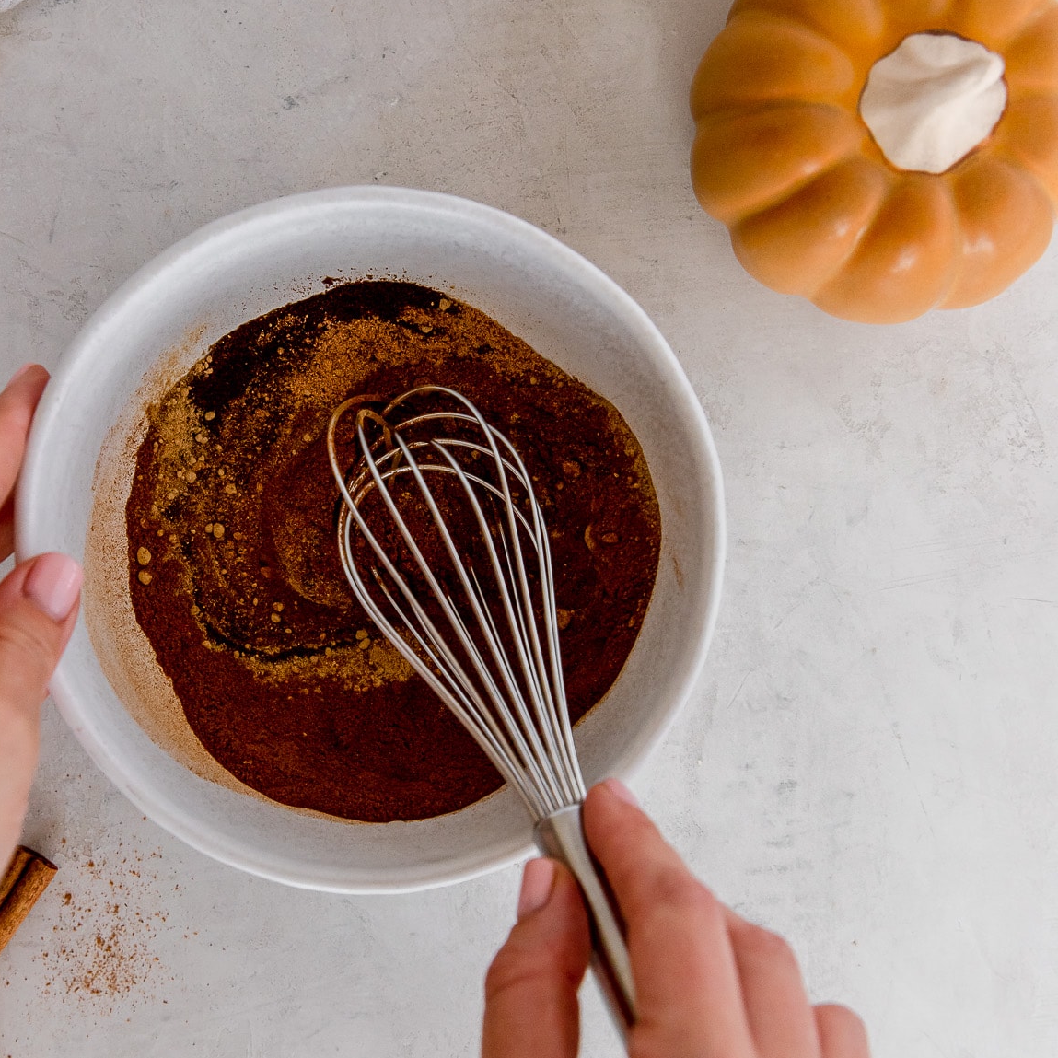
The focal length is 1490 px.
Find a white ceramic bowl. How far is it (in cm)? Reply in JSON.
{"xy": [289, 273], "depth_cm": 35.3}
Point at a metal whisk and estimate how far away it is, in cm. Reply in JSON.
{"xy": [473, 610], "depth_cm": 35.8}
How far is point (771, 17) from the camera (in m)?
0.351
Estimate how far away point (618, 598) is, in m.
0.360
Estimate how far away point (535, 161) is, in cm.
38.4
